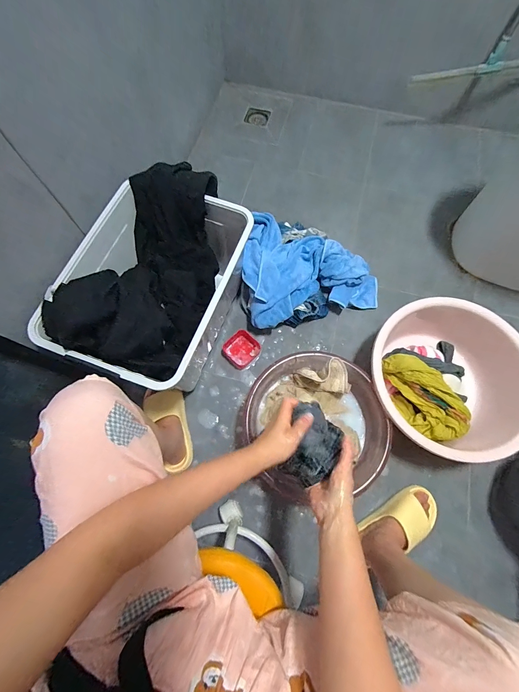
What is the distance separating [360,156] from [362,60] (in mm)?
293

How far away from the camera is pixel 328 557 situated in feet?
1.245

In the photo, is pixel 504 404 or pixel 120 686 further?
pixel 504 404

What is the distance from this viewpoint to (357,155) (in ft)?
3.521

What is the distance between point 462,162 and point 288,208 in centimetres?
62.4

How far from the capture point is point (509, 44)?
0.849 meters

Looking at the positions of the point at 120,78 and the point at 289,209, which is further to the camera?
the point at 289,209

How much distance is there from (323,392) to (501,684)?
52.4 cm

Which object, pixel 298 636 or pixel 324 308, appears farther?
pixel 324 308

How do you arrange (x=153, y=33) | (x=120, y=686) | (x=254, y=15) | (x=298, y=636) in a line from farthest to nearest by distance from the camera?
(x=254, y=15), (x=153, y=33), (x=298, y=636), (x=120, y=686)

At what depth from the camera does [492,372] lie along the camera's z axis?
673mm

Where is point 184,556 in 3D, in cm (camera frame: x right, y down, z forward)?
(-10.8, 30.6, 42.6)

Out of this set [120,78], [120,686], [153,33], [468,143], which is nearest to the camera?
[120,686]

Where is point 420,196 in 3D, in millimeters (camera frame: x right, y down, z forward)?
(558, -519, 1020)

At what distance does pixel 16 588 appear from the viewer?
0.239m

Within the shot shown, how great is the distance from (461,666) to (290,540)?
0.450 meters

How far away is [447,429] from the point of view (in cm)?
70.6

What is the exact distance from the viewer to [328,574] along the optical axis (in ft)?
1.208

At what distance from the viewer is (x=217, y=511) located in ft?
2.300

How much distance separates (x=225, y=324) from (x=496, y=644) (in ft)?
2.498

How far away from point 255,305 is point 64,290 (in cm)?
42.8

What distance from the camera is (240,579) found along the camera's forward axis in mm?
510

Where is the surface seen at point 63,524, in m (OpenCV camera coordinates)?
(-0.224, 0.204, 0.336)
